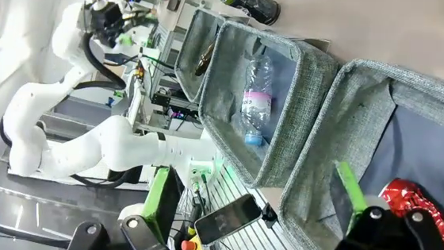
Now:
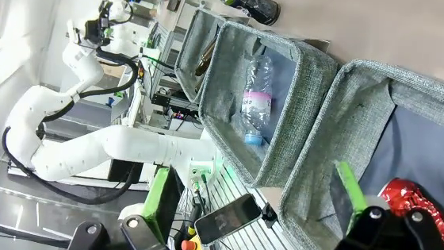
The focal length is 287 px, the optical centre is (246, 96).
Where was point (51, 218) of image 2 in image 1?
[50, 218]
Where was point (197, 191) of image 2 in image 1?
[197, 191]
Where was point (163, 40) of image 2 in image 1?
[163, 39]
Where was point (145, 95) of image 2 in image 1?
[145, 95]
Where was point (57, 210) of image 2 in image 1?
[57, 210]
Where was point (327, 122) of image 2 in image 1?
[327, 122]
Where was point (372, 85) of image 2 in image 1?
[372, 85]
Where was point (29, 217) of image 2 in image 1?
[29, 217]
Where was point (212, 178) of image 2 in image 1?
[212, 179]
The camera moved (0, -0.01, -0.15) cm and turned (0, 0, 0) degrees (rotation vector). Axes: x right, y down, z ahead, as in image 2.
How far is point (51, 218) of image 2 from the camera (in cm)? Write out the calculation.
In image 1: (50, 218)
Lens distortion: too large to triangulate
Depth ~ 259.6 cm
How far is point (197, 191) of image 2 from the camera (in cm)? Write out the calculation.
In image 1: (197, 191)
Lens distortion: too large to triangulate
Depth ~ 96.2 cm
